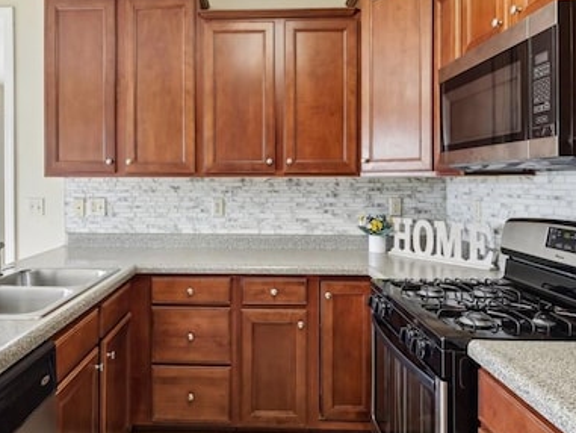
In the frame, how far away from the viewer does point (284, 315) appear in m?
2.39

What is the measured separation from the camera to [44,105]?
2.49 m

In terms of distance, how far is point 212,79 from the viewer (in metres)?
2.52

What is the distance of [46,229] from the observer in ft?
9.21

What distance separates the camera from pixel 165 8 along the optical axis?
8.06 ft

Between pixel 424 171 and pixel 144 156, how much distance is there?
145 centimetres

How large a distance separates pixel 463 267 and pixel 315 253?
2.54ft

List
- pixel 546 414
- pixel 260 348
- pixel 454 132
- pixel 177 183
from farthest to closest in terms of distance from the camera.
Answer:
pixel 177 183 > pixel 260 348 > pixel 454 132 > pixel 546 414

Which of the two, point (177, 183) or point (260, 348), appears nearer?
point (260, 348)

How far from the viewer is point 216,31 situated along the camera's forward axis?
2502 mm

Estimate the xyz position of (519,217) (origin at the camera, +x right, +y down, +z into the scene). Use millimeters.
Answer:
(1006, -3, 2212)

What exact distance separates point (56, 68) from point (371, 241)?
6.55ft

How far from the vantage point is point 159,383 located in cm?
239

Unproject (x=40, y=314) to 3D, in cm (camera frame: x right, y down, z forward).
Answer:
(-76, 30, 140)

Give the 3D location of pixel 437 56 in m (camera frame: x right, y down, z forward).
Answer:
(0.70, -0.76, 2.29)

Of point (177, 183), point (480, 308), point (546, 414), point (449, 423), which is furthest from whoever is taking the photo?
point (177, 183)

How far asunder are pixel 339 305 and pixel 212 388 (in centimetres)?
76

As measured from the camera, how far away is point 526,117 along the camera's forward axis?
1.44m

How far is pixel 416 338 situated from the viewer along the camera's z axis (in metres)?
1.54

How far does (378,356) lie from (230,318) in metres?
0.75

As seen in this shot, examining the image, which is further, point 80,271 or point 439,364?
point 80,271

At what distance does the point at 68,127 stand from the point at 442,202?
222 cm
